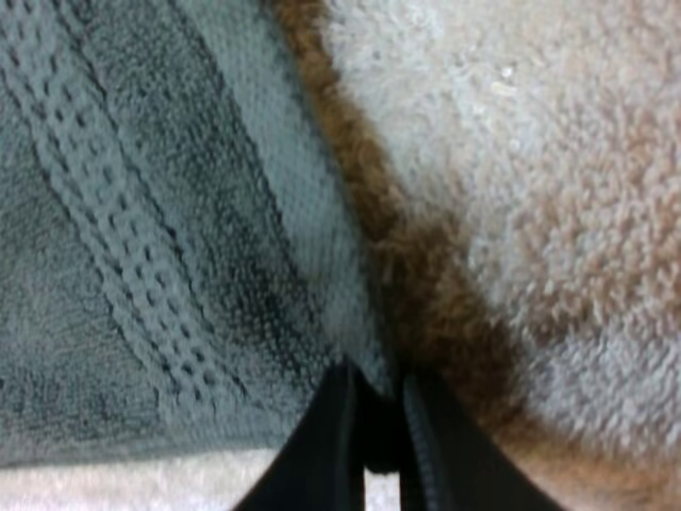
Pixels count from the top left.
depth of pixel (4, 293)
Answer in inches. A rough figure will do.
About 6 inches
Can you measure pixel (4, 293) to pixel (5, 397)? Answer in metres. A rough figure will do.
About 0.03 metres
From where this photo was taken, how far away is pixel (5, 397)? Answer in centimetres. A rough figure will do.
About 17 centimetres
